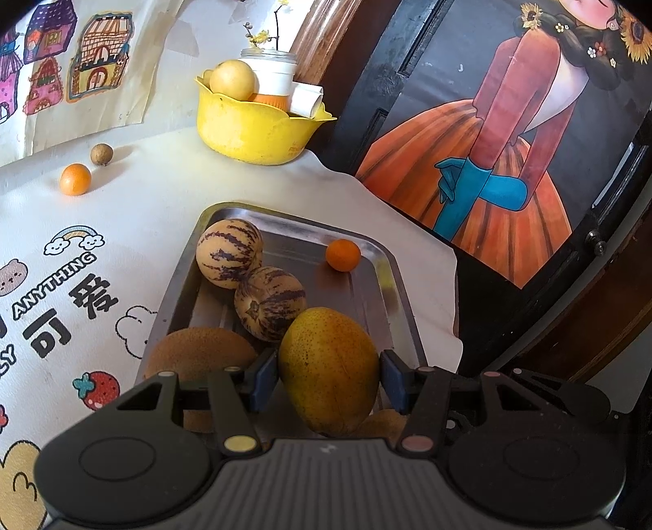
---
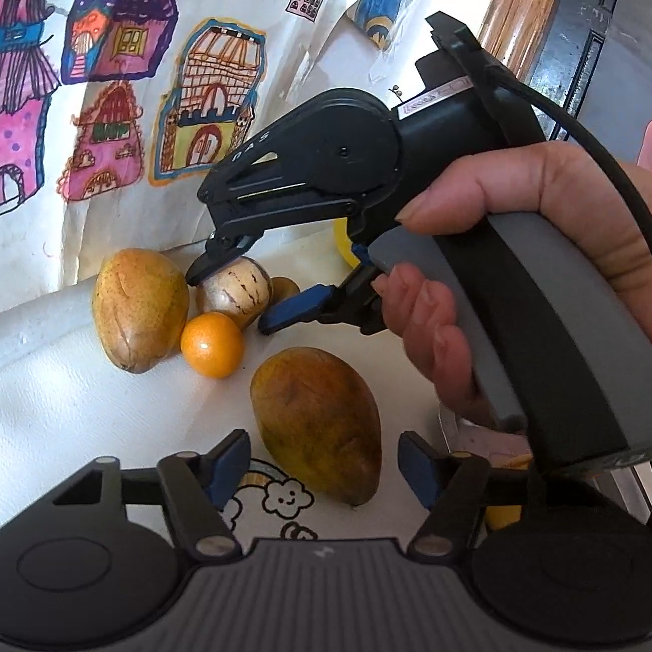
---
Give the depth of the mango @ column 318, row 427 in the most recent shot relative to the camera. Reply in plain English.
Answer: Depth: 13.8 cm.
